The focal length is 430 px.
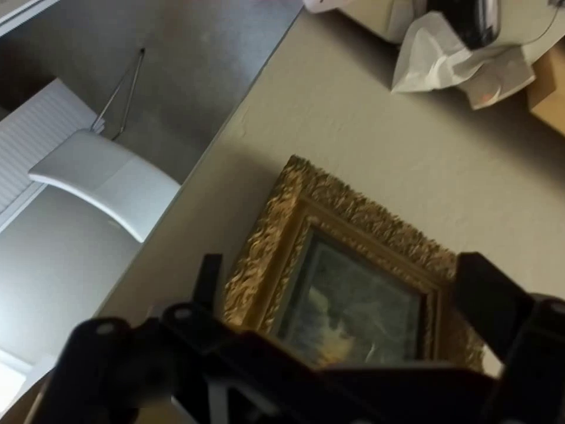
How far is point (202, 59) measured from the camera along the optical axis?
5.792 ft

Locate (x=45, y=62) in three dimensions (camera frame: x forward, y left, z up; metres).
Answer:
(2.054, 1.154, 0.727)

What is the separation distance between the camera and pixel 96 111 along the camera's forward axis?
7.217 feet

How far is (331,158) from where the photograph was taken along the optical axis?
0.653 metres

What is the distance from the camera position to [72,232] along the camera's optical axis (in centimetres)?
229.5

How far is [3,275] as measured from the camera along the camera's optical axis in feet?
6.704

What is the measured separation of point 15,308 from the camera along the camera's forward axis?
2024 millimetres

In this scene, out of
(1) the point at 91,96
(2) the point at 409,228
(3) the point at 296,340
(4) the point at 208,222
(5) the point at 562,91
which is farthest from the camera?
(1) the point at 91,96

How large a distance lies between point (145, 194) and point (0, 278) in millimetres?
1078

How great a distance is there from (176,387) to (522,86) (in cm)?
80.6

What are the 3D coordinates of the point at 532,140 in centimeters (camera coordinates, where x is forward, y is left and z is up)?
(93.5, -52.2, 15.0)

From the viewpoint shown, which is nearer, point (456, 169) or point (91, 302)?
point (456, 169)

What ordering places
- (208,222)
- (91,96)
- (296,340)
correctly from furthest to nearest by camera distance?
1. (91,96)
2. (208,222)
3. (296,340)

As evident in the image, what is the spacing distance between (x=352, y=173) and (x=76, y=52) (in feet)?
5.891

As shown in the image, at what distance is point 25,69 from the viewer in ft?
6.973

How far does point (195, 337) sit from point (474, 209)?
2.341ft

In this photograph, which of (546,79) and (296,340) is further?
(546,79)

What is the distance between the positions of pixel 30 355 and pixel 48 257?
1.587 feet

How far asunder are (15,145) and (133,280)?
6.050 ft

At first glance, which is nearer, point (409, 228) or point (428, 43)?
point (409, 228)

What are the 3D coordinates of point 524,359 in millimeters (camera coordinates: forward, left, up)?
(92, -50, -31)

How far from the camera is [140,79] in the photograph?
6.376 ft

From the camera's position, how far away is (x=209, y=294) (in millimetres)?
127
